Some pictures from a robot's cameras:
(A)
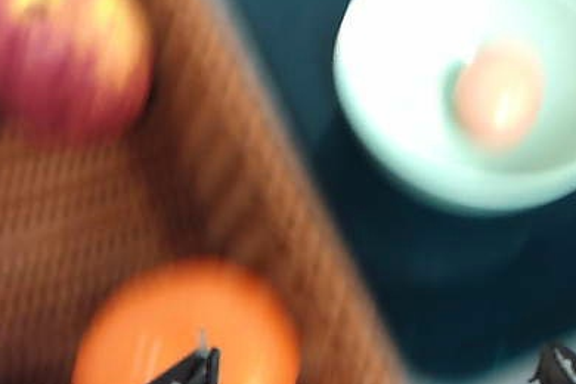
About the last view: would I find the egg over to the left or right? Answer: right
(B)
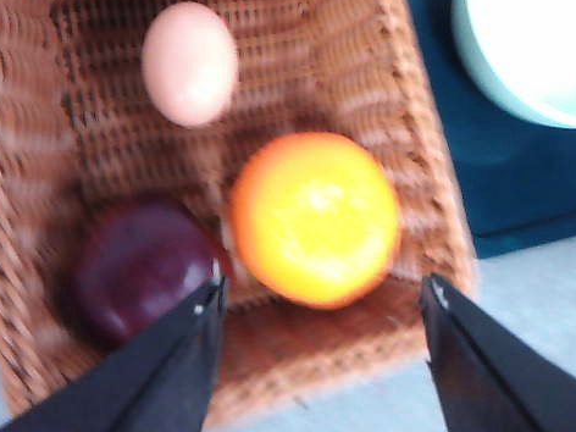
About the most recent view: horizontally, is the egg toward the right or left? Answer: left
